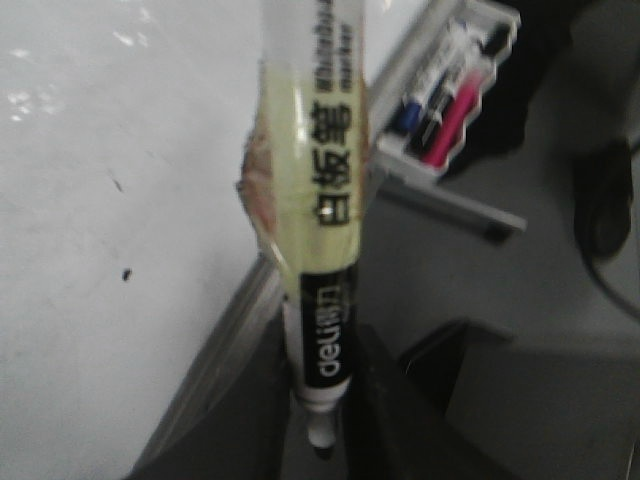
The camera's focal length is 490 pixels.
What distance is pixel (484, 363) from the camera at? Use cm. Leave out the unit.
76.9
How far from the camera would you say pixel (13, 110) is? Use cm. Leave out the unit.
12.6
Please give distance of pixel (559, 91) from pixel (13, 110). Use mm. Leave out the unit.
1427
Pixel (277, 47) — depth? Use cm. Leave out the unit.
6.8
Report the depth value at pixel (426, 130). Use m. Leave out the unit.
0.412
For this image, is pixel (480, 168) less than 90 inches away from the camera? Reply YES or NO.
YES
